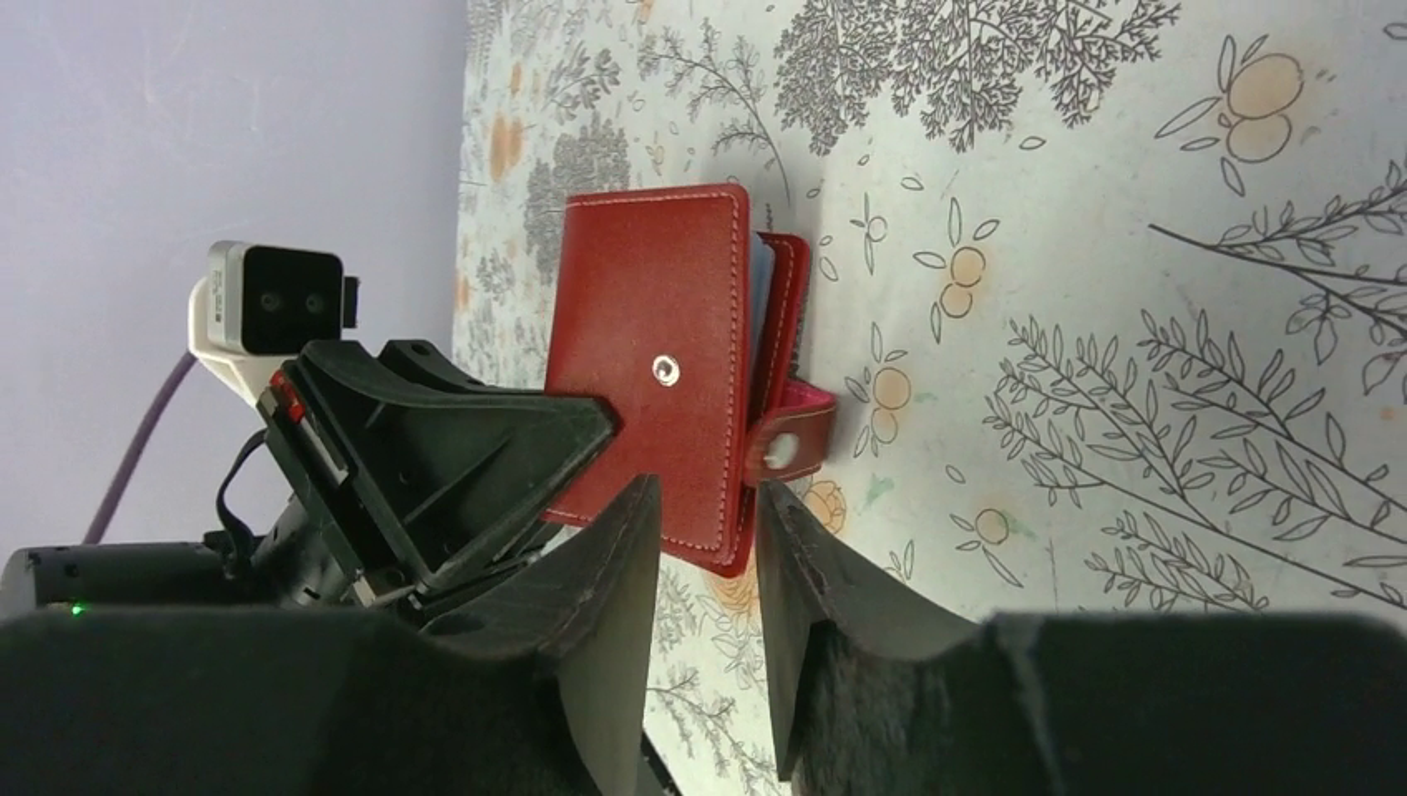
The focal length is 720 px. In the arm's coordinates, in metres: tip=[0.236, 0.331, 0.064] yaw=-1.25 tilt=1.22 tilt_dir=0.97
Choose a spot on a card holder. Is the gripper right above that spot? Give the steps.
Card holder: at (720, 430)
Spot straight below the gripper: (909, 474)
Offset right in the picture ≈ -0.039 m
Offset up in the picture ≈ 0.011 m
Picture right, in the arm's axes = (cos(yaw), sin(yaw)) = (cos(-1.25), sin(-1.25)) = (0.315, -0.949)
Picture up, in the arm's axes = (-sin(yaw), cos(yaw)) = (0.949, 0.315)
Move = offset right × picture right + offset up × picture up = -0.039 × (0.315, -0.949) + 0.011 × (0.949, 0.315) = (-0.002, 0.040) m
Goal = tip + move = (0.236, 0.331) + (-0.002, 0.040) = (0.234, 0.371) m
Distance to move = √((-0.002)² + 0.040²) = 0.040 m
Lined up (within 0.02 m)? 0.040 ≥ 0.02, so no
